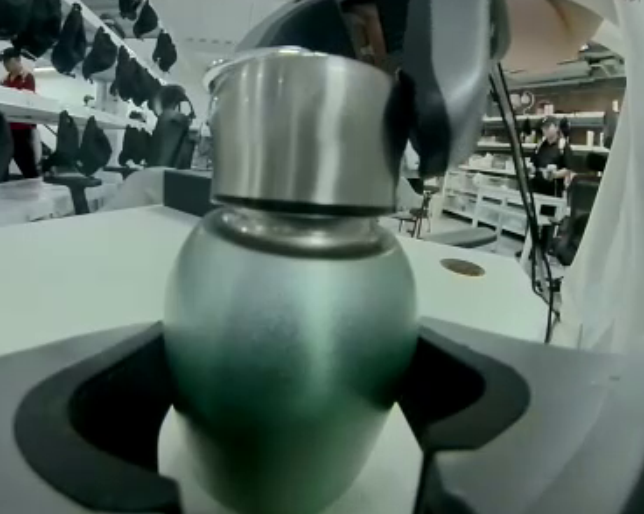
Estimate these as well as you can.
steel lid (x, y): <305, 130>
